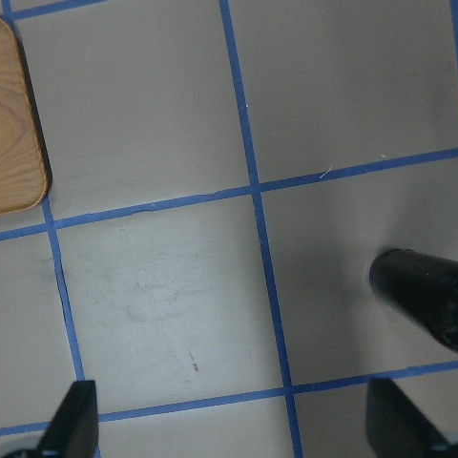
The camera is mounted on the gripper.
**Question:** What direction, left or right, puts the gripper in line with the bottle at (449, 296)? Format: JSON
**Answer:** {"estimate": "right"}

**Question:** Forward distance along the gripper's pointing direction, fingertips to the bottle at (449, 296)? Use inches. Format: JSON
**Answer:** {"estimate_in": 7.1}

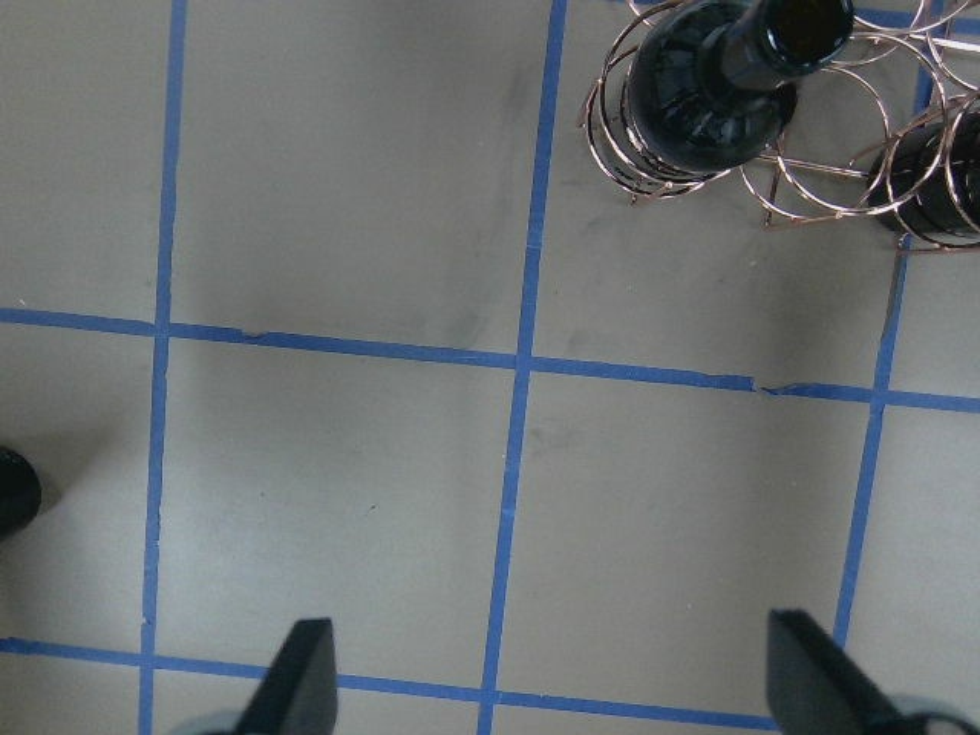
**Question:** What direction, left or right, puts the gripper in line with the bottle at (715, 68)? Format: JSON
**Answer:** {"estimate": "right"}

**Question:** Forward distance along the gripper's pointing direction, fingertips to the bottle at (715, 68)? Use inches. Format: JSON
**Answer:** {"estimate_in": 4.4}

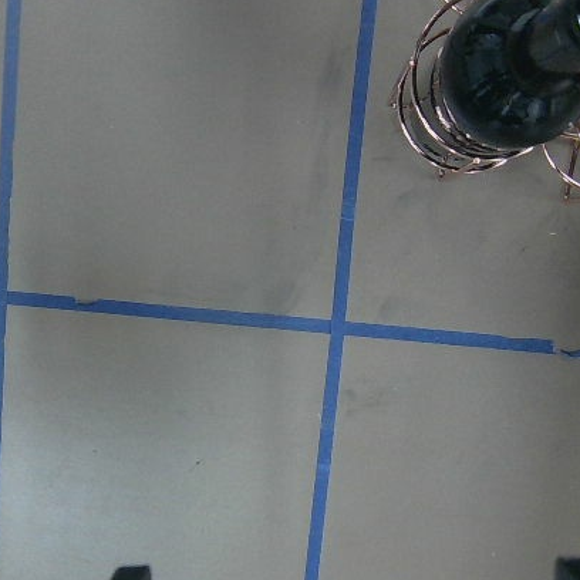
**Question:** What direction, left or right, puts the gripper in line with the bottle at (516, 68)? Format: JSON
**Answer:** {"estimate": "right"}

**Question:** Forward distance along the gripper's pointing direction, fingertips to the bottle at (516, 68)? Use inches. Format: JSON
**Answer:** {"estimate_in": 4.8}

